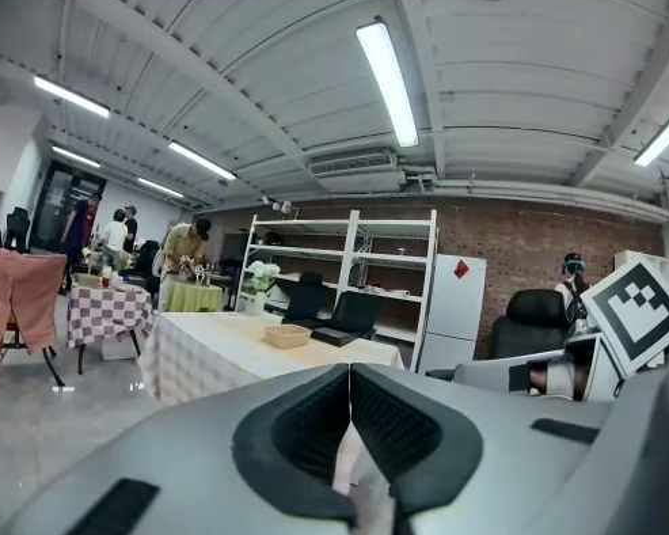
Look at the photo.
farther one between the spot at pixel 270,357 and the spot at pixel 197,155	The spot at pixel 197,155
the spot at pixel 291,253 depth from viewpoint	3.29 meters
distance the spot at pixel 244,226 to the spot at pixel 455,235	4.39 meters
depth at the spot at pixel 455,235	2.47 meters
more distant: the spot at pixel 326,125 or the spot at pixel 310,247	The spot at pixel 310,247
